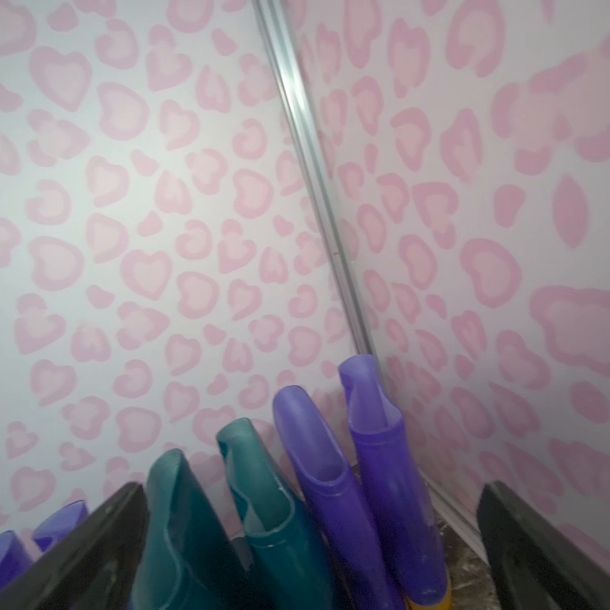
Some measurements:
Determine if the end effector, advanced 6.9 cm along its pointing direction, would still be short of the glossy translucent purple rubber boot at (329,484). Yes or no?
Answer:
Yes.
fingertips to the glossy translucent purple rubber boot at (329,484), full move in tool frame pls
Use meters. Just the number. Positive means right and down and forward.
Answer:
[0.014, 0.158, 0.127]
